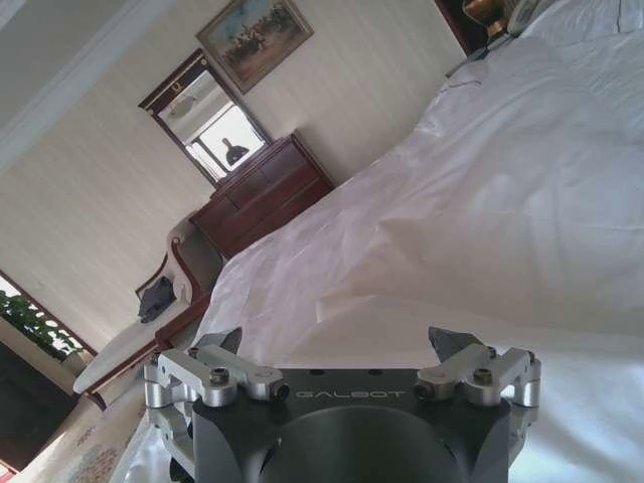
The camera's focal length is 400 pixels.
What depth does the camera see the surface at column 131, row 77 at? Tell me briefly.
The range from the camera to the surface at column 131, row 77 is 3426 mm.
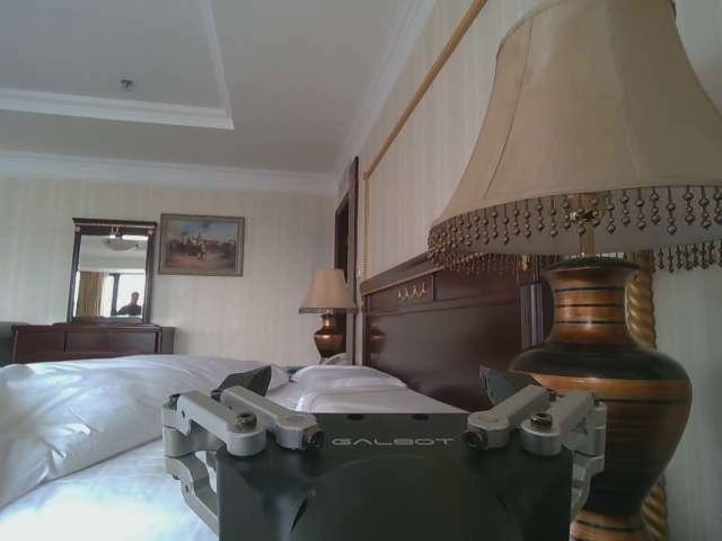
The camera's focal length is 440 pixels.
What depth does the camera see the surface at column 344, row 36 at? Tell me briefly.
The range from the camera to the surface at column 344, row 36 is 2468 mm.
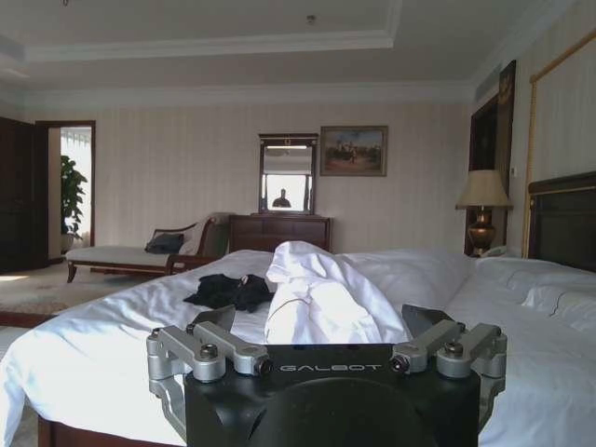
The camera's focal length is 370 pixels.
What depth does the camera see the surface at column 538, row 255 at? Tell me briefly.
The range from the camera to the surface at column 538, row 255 is 2446 mm.
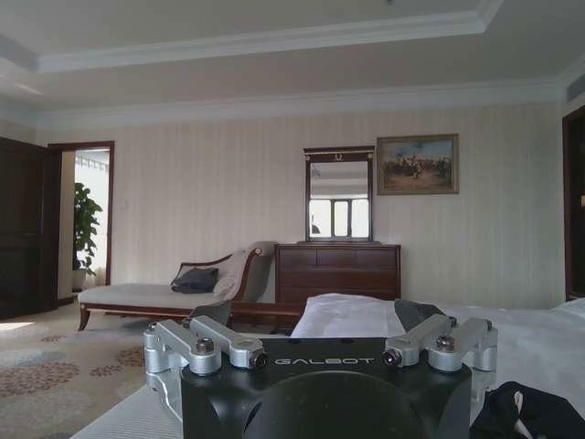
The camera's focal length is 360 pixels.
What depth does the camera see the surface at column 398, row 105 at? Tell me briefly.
The range from the camera to the surface at column 398, row 105 is 3750 mm.
